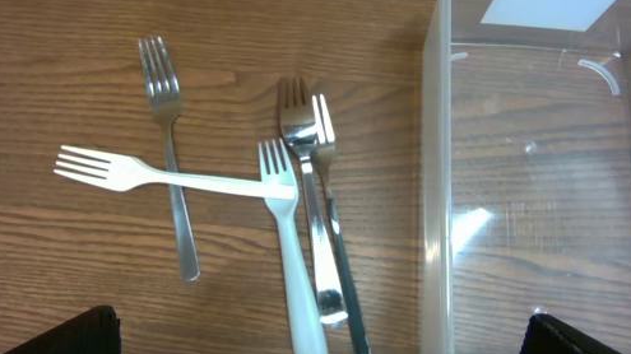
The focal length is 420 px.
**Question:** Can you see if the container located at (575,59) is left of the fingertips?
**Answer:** No.

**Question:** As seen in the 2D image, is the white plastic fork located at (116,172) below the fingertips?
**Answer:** No.

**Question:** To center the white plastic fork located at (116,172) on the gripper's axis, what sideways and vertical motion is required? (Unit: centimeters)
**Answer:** 15.3 to the left; 5.6 down

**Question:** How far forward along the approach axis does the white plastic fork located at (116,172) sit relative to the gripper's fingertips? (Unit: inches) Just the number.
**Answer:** 8.1

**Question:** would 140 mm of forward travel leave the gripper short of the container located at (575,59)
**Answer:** Yes.

